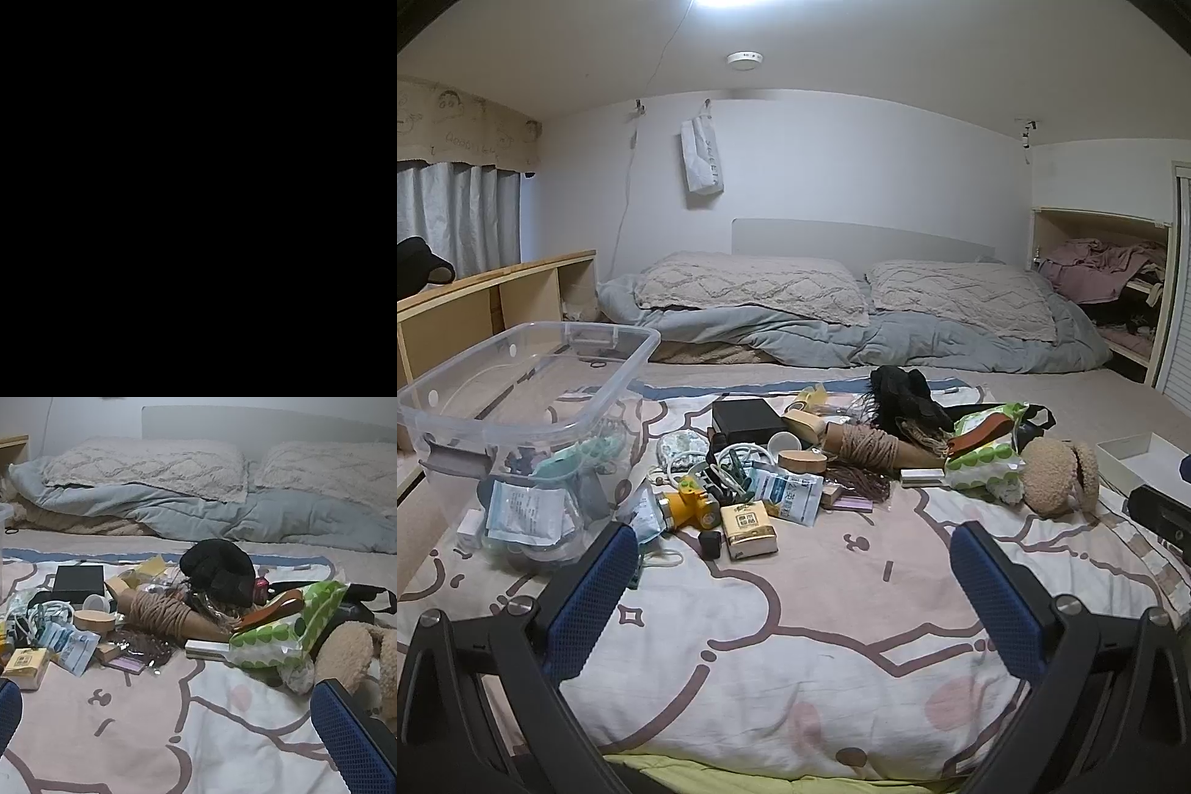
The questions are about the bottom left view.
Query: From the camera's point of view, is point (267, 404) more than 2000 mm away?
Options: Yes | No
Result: No
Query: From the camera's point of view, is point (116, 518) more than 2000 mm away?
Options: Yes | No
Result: No
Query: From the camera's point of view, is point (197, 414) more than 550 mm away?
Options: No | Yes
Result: Yes
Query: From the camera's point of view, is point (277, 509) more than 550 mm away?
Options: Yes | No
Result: Yes
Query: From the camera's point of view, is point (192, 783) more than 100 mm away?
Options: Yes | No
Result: Yes
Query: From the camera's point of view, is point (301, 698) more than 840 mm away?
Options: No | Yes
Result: No
